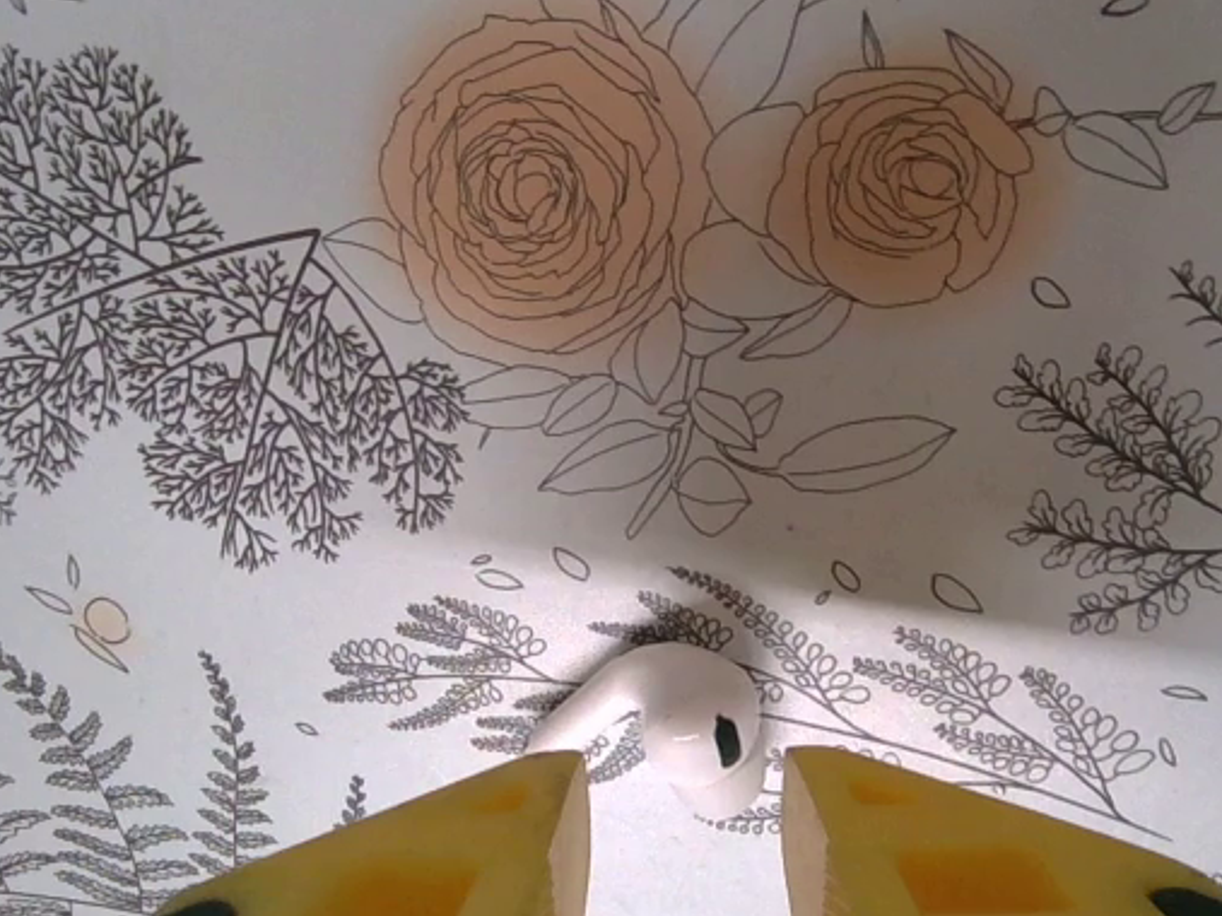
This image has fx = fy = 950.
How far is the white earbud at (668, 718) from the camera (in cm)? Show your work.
Real span ≈ 2.5 cm
Edges: (582, 687), (766, 755)
Apparent span = sqrt((766 - 582)^2 + (755 - 687)^2) = 196 px
Depth = focal length * real span / apparent span = 950 * 2.5 / 196 = 12.1 cm
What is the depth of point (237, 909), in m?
0.063
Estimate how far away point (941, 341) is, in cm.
10.7
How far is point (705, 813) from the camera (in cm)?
12.6
